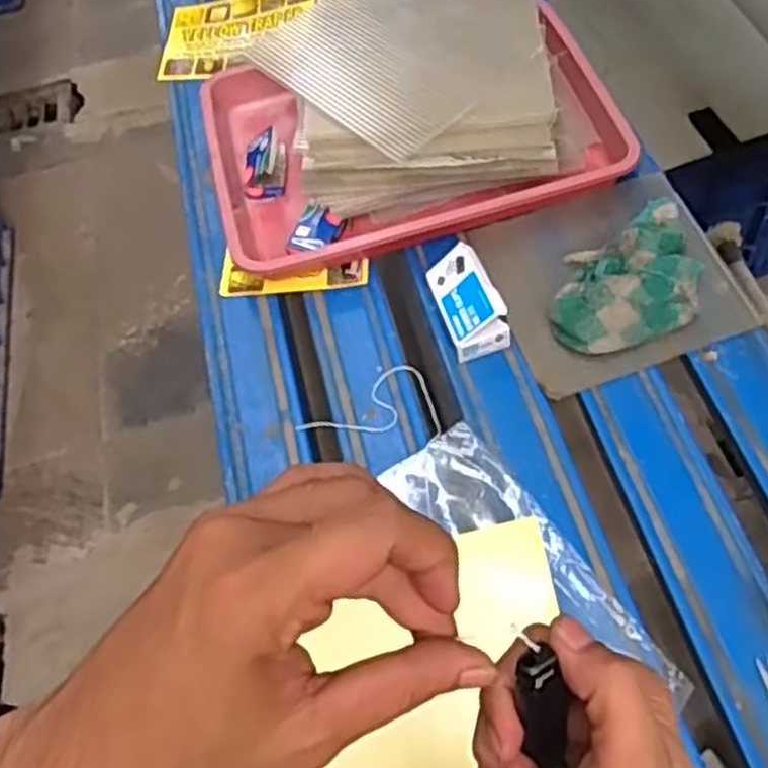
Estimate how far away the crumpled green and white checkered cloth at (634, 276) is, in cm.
74.7
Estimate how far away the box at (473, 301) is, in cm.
73.0
